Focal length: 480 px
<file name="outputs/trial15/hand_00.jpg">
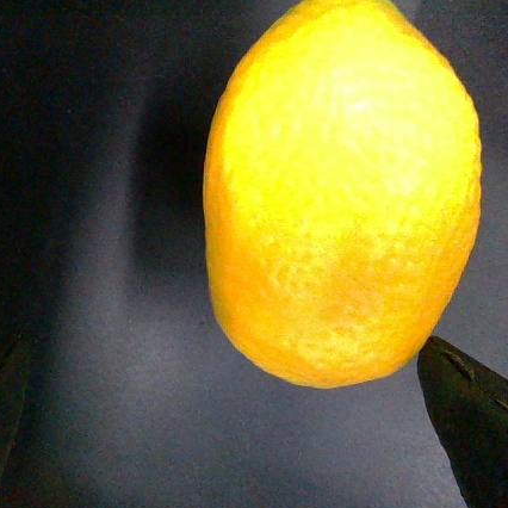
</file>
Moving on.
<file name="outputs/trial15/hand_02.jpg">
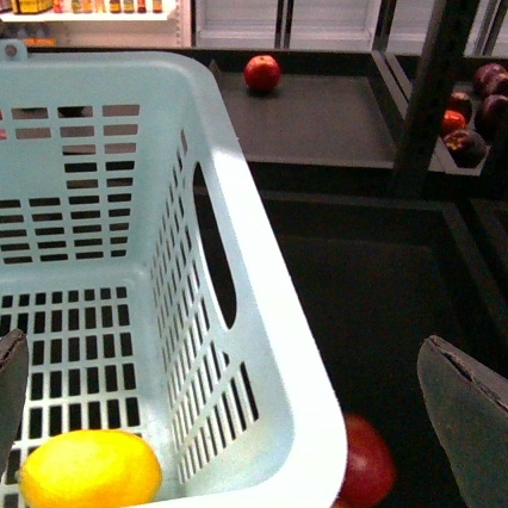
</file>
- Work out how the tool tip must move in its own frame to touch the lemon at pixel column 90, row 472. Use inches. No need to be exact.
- To bring the fingertips to the lemon at pixel column 90, row 472, the gripper must move 2 inches to the left, 7 inches down and 3 inches forward.
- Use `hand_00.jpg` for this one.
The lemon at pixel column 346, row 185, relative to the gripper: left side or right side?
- Relative to the end effector, the lemon at pixel column 346, row 185 falls on the right.
